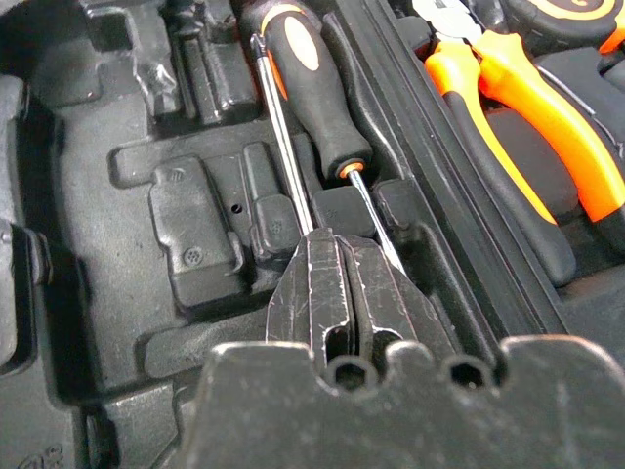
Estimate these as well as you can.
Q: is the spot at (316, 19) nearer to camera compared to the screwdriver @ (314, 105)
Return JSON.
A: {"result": false}
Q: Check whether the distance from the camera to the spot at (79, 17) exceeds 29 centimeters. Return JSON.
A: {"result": false}
